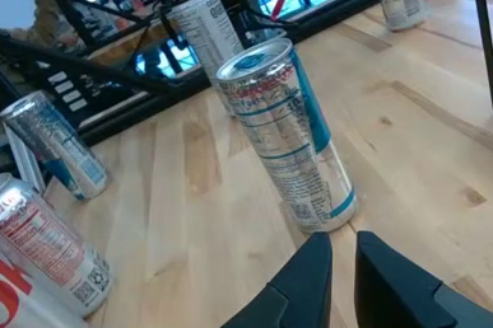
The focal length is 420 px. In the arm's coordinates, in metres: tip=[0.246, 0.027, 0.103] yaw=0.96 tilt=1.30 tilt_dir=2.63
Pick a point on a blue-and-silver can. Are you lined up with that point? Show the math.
Blue-and-silver can: at (287, 136)
Spot straight below the gripper: below the picture
Offset right in the picture ≈ -0.041 m
Offset up in the picture ≈ 0.153 m
Picture right, in the arm's axes = (cos(yaw), sin(yaw)) = (cos(0.96), sin(0.96)) = (0.574, 0.819)
Picture up, in the arm's axes = (-sin(yaw), cos(yaw)) = (-0.819, 0.574)
Move = offset right × picture right + offset up × picture up = -0.041 × (0.574, 0.819) + 0.153 × (-0.819, 0.574) = (-0.149, 0.054) m
New position = tip + move = (0.246, 0.027) + (-0.149, 0.054) = (0.097, 0.081) m
Length of the move = √((-0.149)² + 0.054²) = 0.158 m
Lined up (within 0.02 m)? 0.158 ≥ 0.02, so no
